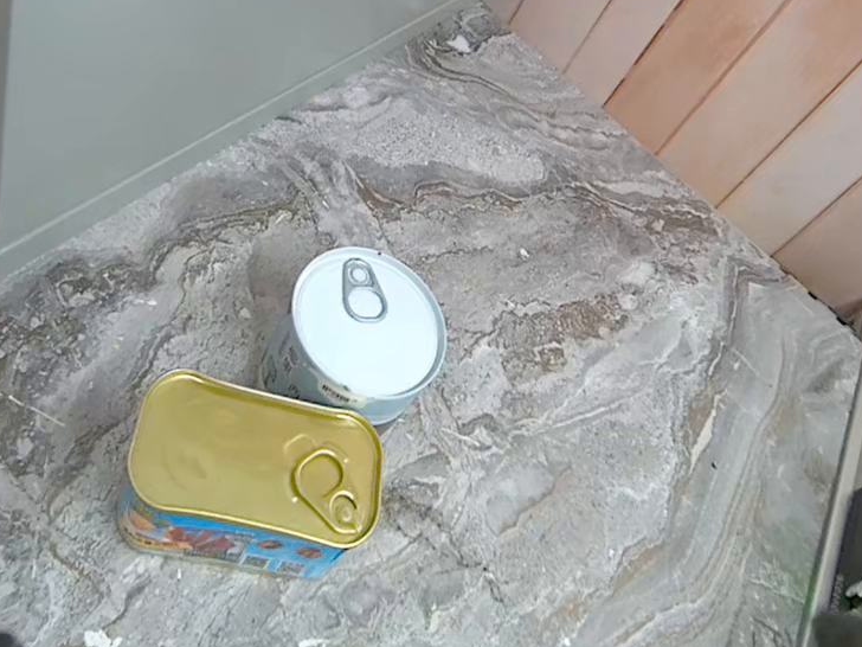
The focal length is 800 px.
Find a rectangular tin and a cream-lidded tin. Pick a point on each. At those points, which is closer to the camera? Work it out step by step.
Rectangular tin: pixel (249, 467), depth: about 31.5 cm
Cream-lidded tin: pixel (352, 353), depth: about 35.3 cm
Comparison: 31.5 < 35.3
Answer: rectangular tin
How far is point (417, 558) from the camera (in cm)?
37.4
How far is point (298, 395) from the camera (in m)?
0.357
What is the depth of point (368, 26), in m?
0.534
